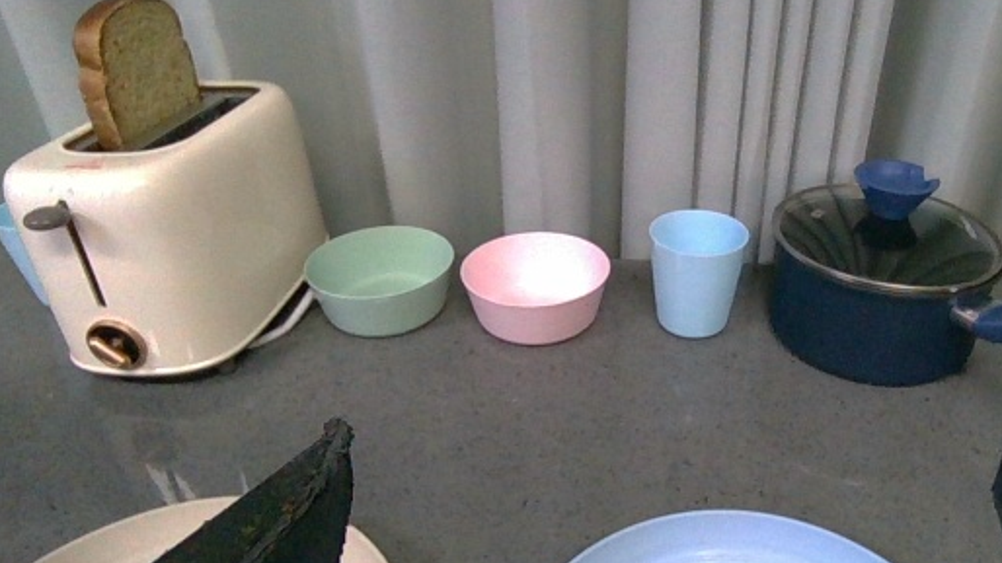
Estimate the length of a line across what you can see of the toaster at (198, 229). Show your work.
Physical size ~ 20.8 cm
Endpoints: (43, 283), (314, 190)
Apparent size = sqrt((314 - 43)**2 + (283 - 190)**2) = 287 px
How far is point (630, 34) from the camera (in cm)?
59.8
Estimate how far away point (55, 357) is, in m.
0.571
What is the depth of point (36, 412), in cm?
52.0
